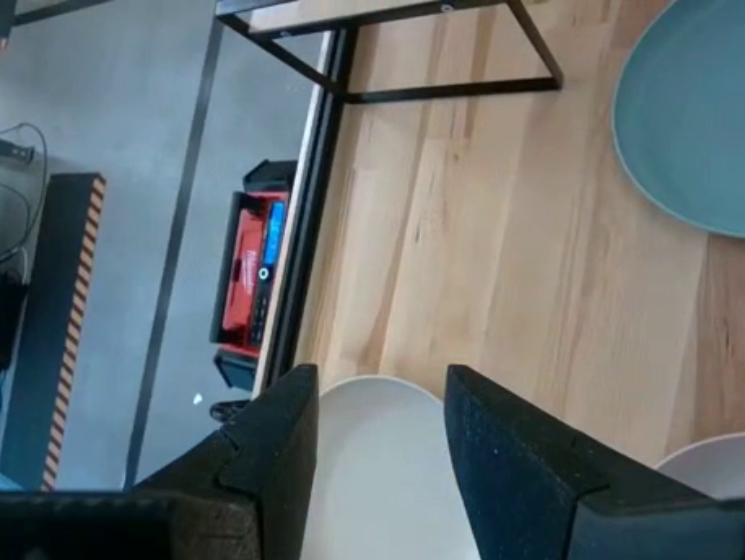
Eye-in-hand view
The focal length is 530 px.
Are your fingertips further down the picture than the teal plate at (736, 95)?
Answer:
yes
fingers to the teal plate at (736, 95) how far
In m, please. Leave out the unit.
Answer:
0.373
